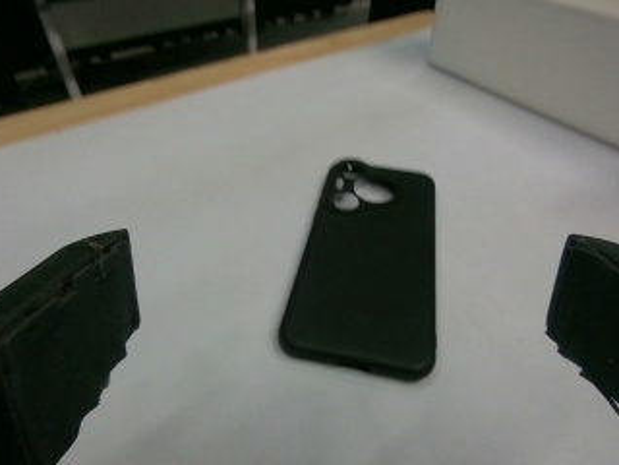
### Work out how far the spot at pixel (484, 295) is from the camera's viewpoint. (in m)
0.239

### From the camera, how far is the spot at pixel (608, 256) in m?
0.079

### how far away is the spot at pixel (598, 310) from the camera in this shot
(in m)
0.080

